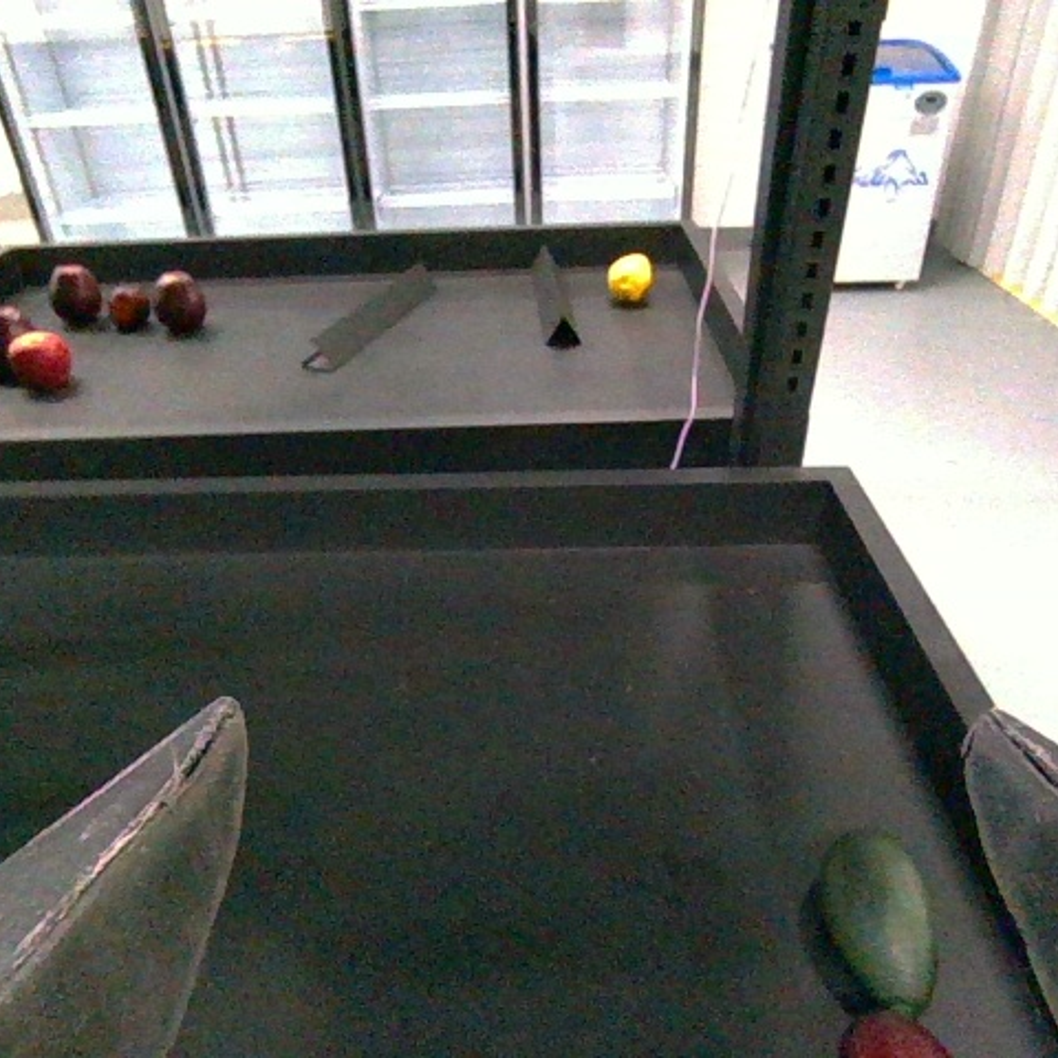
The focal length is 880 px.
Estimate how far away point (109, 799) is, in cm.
7.8
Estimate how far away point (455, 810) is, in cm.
57.3
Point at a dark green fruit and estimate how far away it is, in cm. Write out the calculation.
Location: (878, 922)
Endpoints: (832, 943), (929, 906)
Size in the image = sqrt((929 - 832)**2 + (943 - 906)**2) = 104 px
True size ~ 5.5 cm
Distance from the camera = focal length * true size / size in the image = 880 * 5.5 / 104 = 46.5 cm
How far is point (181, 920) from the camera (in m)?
0.084
